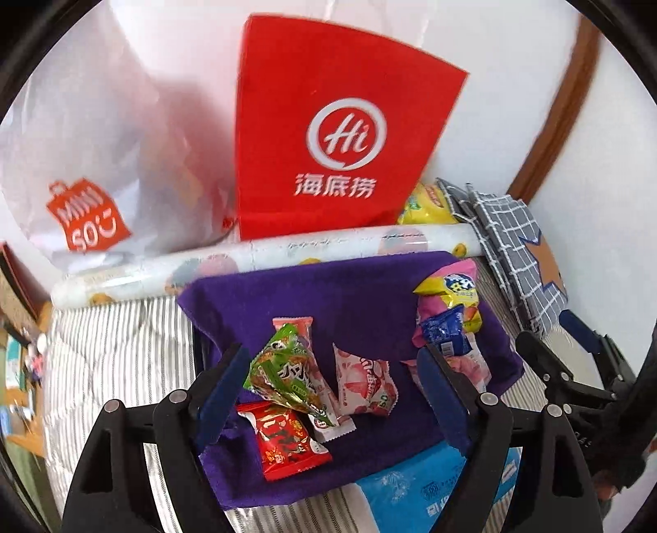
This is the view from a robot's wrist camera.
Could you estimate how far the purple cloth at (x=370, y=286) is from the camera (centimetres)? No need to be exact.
30 centimetres
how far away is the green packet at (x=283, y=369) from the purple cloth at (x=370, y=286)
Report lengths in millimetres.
164 millimetres
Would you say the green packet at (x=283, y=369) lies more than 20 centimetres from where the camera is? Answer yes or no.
No
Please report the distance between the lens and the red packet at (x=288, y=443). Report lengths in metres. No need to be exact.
0.16 metres
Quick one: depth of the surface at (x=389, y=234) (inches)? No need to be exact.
12 inches
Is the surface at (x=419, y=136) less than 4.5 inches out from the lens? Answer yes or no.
No
